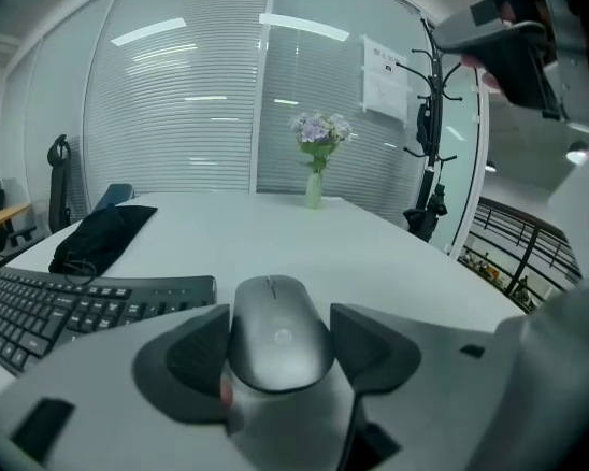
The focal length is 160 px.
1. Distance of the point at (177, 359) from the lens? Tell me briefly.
Looks like 4.2cm.
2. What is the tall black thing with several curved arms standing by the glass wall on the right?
It is a coat rack.
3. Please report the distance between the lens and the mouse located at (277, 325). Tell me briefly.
Estimated at 7.9cm.
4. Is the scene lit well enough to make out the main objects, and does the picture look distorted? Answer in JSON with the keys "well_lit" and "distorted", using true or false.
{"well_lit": true, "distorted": true}
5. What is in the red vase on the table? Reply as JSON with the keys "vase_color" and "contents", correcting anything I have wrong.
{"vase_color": "pale green, not red", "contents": "purple and white flowers with green leaves"}
